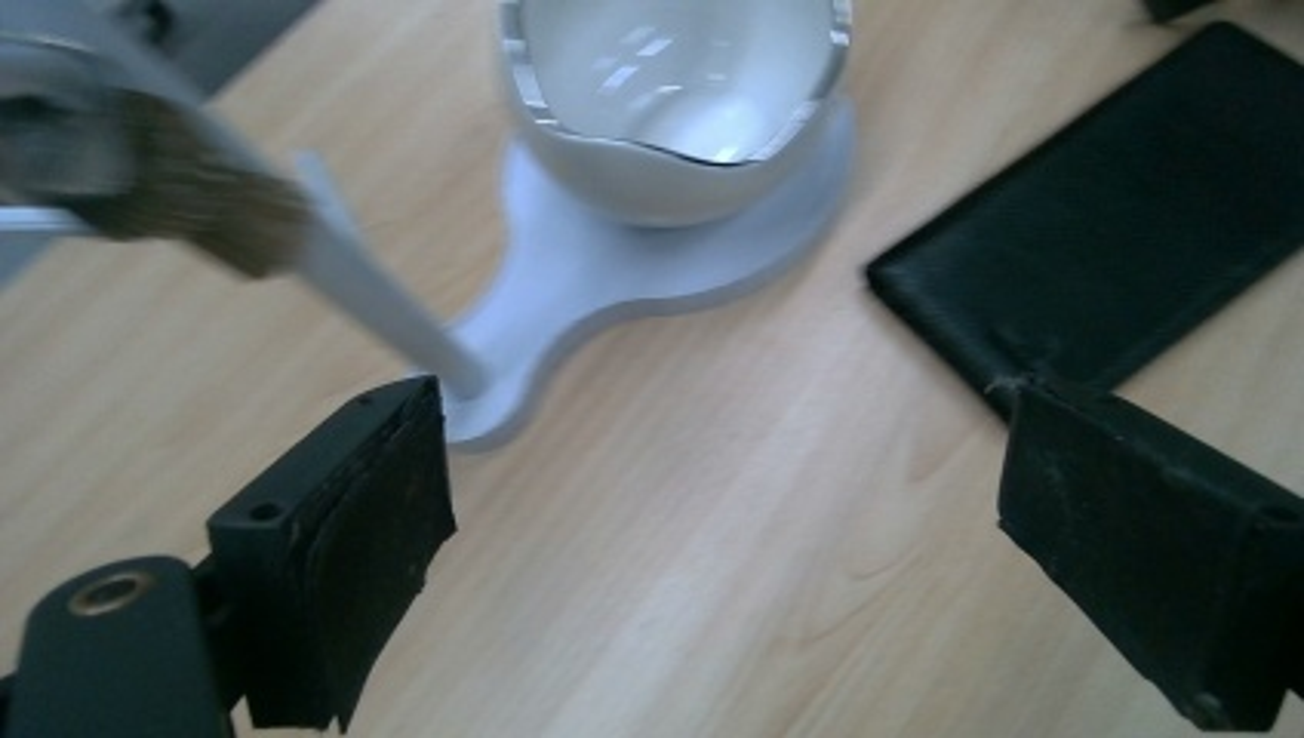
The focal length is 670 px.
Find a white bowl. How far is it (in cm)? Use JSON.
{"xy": [671, 90], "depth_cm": 32.2}
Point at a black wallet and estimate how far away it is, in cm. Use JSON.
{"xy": [1090, 253], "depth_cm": 25.2}
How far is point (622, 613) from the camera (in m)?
0.25
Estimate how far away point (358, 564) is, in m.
0.07
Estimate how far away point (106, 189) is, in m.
0.14
